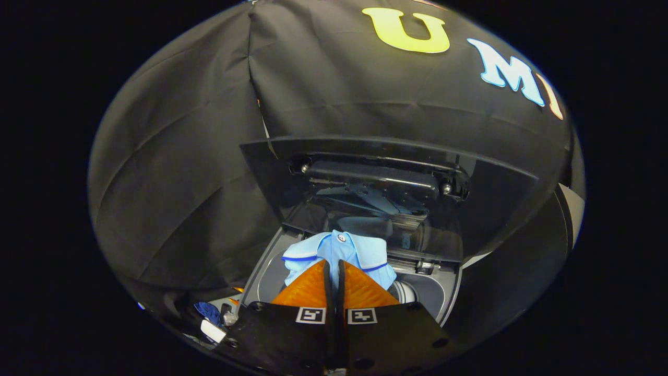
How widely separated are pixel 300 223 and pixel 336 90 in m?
0.534

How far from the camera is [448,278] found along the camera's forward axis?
21.6cm

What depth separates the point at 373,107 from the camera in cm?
53.9

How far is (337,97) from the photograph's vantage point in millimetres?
527

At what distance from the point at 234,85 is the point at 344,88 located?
416mm

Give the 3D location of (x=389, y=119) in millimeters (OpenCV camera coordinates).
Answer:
(191, -303, 560)

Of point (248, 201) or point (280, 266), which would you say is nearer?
point (280, 266)

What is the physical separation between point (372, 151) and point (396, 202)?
0.068 meters

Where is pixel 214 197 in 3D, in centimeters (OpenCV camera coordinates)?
(-46.4, 3.2, 50.1)

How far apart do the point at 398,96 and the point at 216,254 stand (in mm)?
1039

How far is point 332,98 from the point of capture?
0.530 metres

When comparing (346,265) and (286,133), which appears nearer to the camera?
(346,265)

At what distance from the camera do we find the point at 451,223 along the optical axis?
0.168 m

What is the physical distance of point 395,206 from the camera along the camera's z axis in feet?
0.589

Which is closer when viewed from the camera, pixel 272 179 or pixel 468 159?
pixel 468 159

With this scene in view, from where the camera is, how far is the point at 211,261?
1.679 feet

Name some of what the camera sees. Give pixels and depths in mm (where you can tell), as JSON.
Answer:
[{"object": "white drum", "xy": [404, 291]}, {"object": "dark blue cloth", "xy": [209, 312]}, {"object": "light blue polo shirt", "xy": [334, 250]}, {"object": "washing machine", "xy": [261, 277], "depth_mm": 272}, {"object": "grey top panel", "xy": [443, 292]}]

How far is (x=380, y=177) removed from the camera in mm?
150
